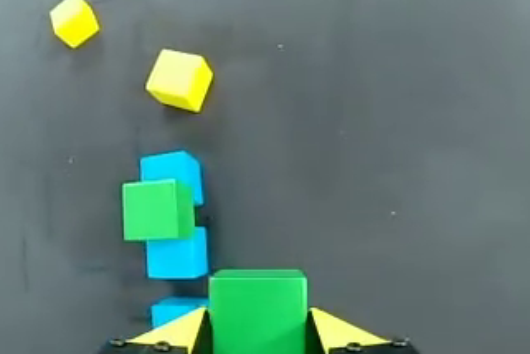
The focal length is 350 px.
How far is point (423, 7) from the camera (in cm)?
22.9
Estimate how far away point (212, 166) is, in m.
0.230
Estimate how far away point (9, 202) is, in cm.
24.9
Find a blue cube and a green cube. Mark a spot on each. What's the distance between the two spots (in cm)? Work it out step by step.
Blue cube: pixel (180, 166), depth ≈ 20.1 cm
Green cube: pixel (159, 207), depth ≈ 16.9 cm
Offset in the image plane ≈ 2.2 cm
Depth offset = 20.1 - 16.9 = 3.2 cm
Distance = √(offset in the image plane² + depth offset²) = √(2.2² + 3.2²) = 3.9 cm
